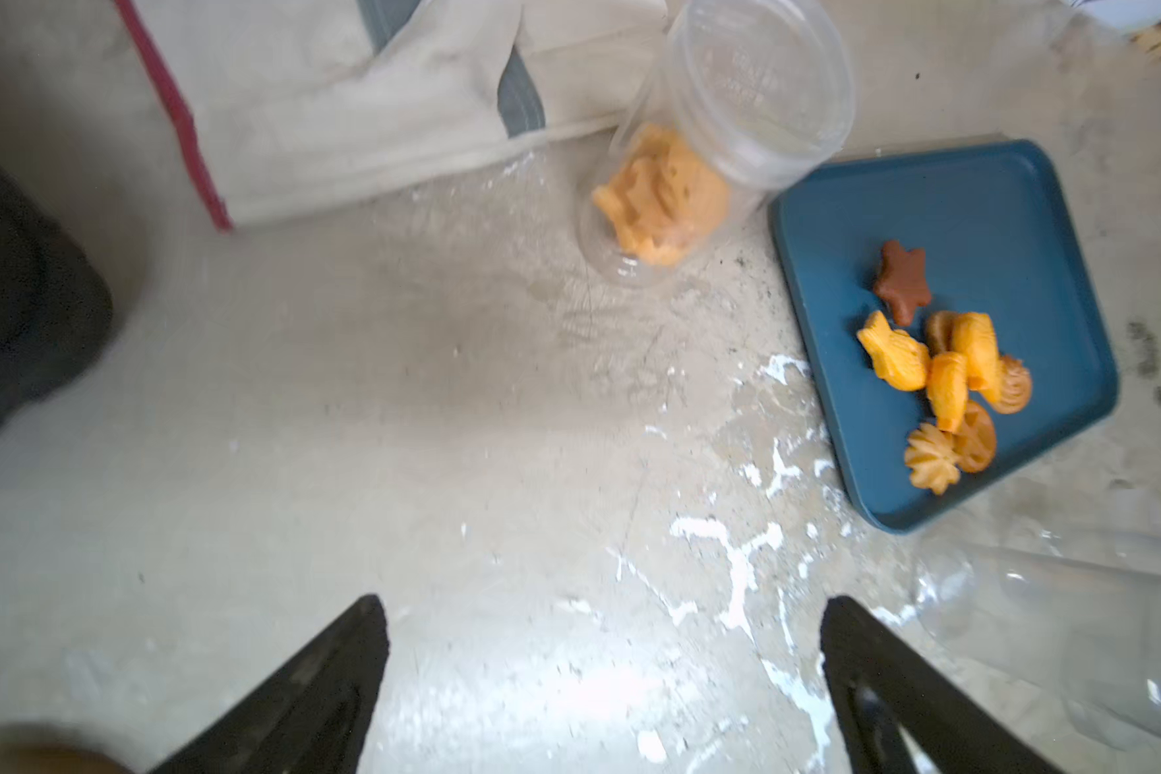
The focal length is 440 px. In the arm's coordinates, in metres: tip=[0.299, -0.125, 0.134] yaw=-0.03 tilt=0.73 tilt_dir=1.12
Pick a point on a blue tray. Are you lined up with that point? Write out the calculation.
Blue tray: at (970, 208)
Going straight down, the gripper lands at: (518, 537)
Offset right in the picture ≈ 0.342 m
Offset up in the picture ≈ 0.214 m
Picture right, in the arm's axes = (cos(yaw), sin(yaw)) = (cos(-0.03), sin(-0.03)) = (1.000, -0.030)
Picture up, in the arm's axes = (-sin(yaw), cos(yaw)) = (0.030, 1.000)
Move = offset right × picture right + offset up × picture up = 0.342 × (1.000, -0.030) + 0.214 × (0.030, 1.000) = (0.348, 0.204) m
New position = tip + move = (0.299, -0.125) + (0.348, 0.204) = (0.647, 0.079) m
Distance to move = √(0.348² + 0.204²) = 0.403 m
Lined up (within 0.02 m)? 0.403 ≥ 0.02, so no
